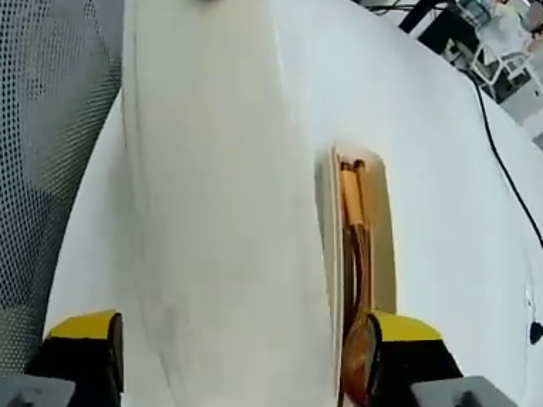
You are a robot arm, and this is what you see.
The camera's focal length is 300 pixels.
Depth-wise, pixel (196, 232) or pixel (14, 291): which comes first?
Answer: pixel (196, 232)
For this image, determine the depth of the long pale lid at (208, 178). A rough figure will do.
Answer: 9cm
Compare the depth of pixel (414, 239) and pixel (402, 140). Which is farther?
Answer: pixel (402, 140)
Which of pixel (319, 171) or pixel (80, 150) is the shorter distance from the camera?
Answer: pixel (80, 150)
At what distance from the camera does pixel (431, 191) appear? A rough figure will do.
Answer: 30cm
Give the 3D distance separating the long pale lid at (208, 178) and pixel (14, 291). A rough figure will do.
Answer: 15cm
